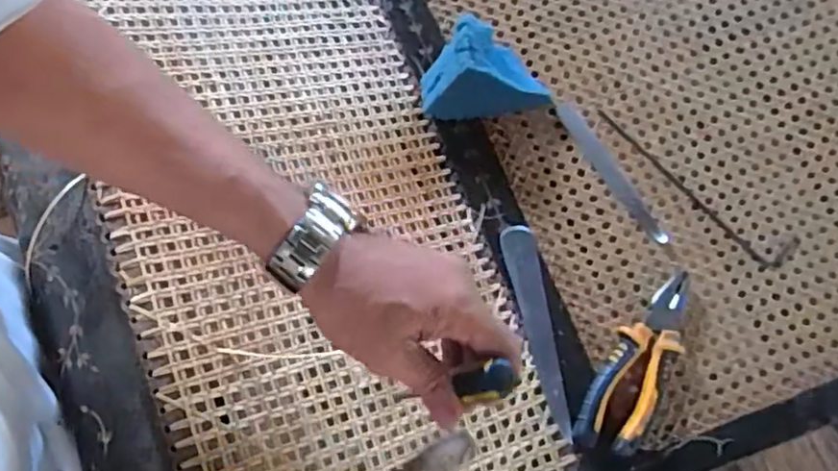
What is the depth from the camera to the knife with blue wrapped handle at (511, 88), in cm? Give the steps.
Opposite edges: (420, 89), (669, 237)
Real size parallel to the image plane ≈ 24.4 cm
Apparent size = √((669 - 420)² + (237 - 89)²) = 290 px
Focal length ≈ 640 px
Distance from the camera = focal length × real size / apparent size = 640 × 24.4 / 290 = 53.8 cm
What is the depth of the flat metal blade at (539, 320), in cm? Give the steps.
Opposite edges: (514, 226), (568, 442)
Real size parallel to the image plane ≈ 19.1 cm
Apparent size = √((568 - 514)² + (442 - 226)²) = 223 px
Distance from the camera = focal length × real size / apparent size = 640 × 19.1 / 223 = 54.8 cm
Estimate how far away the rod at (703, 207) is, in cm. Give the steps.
Opposite edges: (598, 114), (799, 245)
Real size parallel to the image plane ≈ 20.8 cm
Apparent size = √((799 - 598)² + (245 - 114)²) = 240 px
Distance from the camera = focal length × real size / apparent size = 640 × 20.8 / 240 = 55.5 cm
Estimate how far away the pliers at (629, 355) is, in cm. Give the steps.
Opposite edges: (678, 271), (591, 449)
Real size parallel to the image plane ≈ 16.2 cm
Apparent size = √((678 - 591)² + (449 - 271)²) = 198 px
Distance from the camera = focal length × real size / apparent size = 640 × 16.2 / 198 = 52.4 cm
